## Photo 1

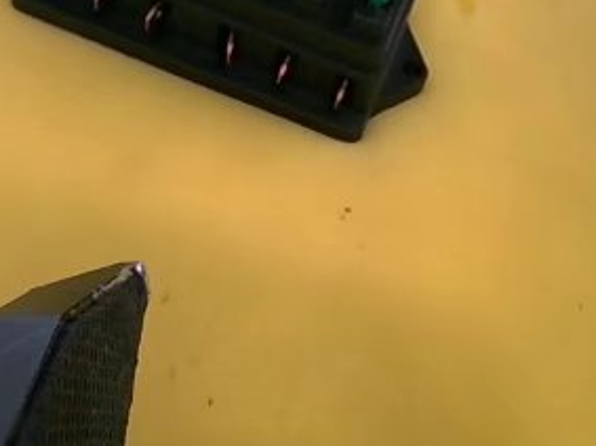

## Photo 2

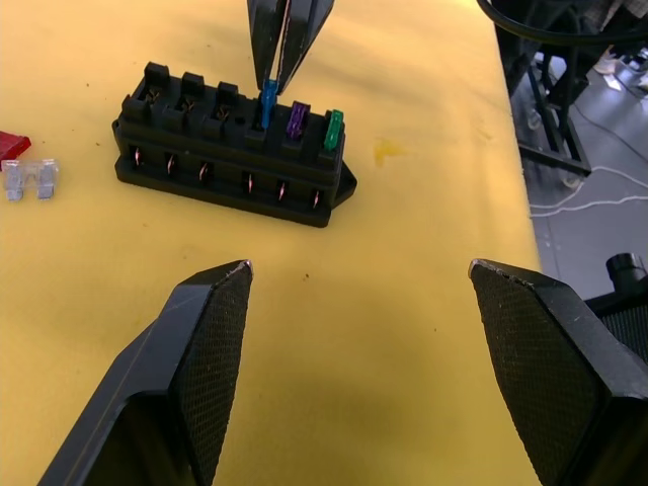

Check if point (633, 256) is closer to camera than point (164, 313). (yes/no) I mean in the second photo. no
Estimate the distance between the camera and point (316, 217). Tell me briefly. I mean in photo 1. Close to 0.191 m.
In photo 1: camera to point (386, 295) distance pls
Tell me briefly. 0.182 m, roughly.
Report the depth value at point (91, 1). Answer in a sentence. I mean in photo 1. I'd estimate 0.200 m.
